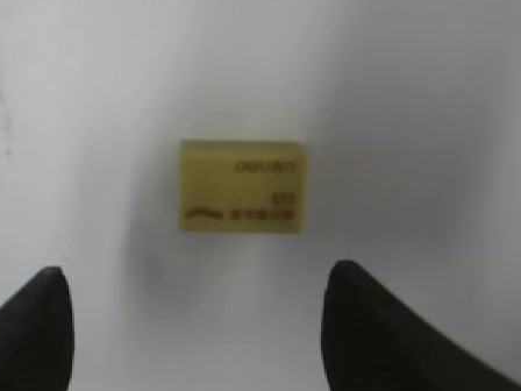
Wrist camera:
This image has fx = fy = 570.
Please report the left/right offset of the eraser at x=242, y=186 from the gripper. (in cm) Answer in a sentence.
That's 1.0cm to the right.
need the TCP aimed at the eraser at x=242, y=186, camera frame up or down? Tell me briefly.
Up.
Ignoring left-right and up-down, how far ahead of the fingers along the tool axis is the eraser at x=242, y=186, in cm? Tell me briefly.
2.3cm along the approach axis.
